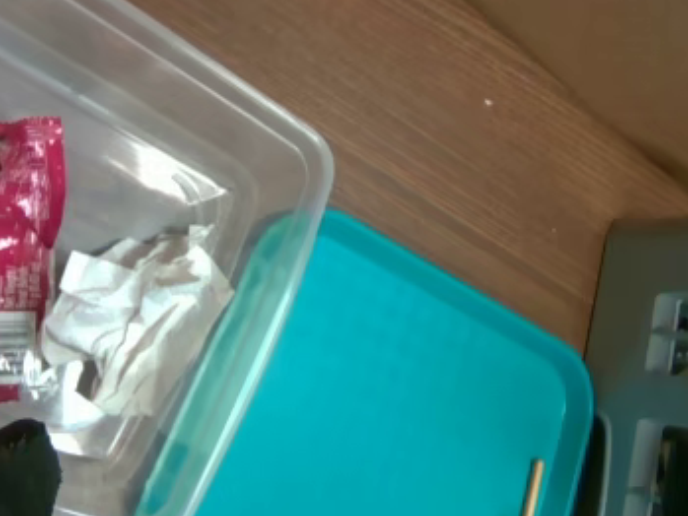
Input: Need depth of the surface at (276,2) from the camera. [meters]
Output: Roughly 0.407 meters.
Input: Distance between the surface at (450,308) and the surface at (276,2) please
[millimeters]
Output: Roughly 237 millimeters.
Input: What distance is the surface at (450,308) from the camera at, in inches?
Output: Roughly 17.8 inches.
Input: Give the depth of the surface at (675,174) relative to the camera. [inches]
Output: Roughly 23.4 inches.
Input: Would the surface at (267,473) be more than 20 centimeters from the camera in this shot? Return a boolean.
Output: True
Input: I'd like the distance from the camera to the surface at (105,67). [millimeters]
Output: Roughly 322 millimeters.
